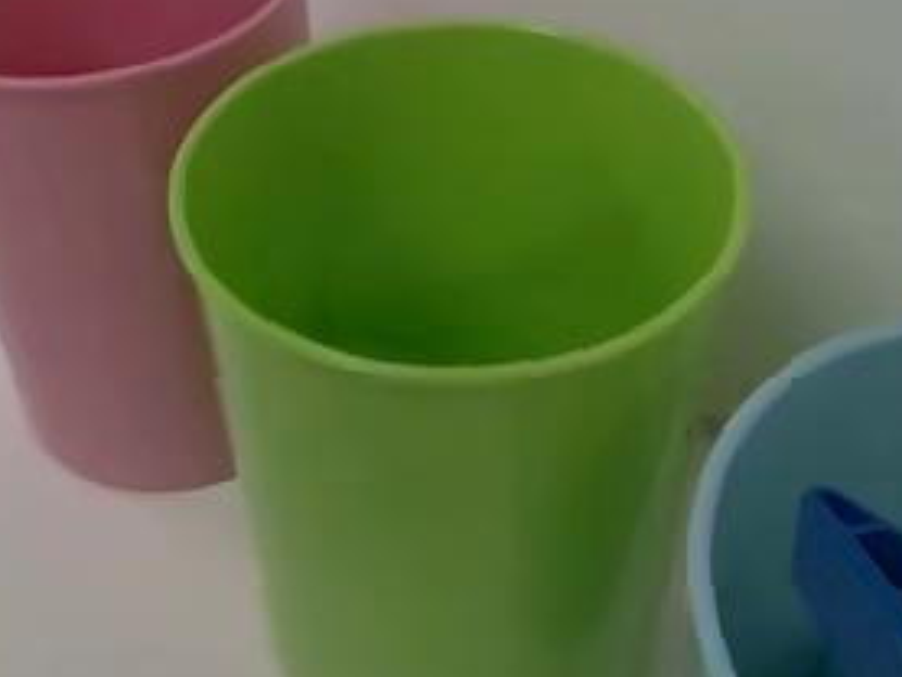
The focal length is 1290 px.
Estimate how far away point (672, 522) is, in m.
0.404
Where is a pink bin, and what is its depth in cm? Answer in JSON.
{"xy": [102, 14], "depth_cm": 58.1}
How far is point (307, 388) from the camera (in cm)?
32.9
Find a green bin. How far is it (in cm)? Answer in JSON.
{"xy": [525, 483], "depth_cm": 33.6}
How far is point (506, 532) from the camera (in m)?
0.351
